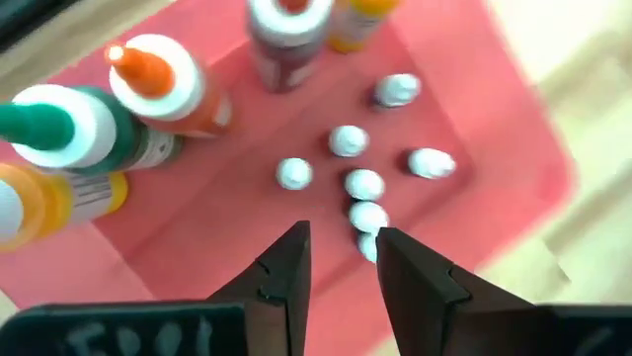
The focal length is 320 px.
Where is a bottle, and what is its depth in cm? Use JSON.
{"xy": [168, 90], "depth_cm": 10.8}
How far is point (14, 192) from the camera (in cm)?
11.5
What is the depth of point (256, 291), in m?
0.061
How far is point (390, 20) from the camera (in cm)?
21.4
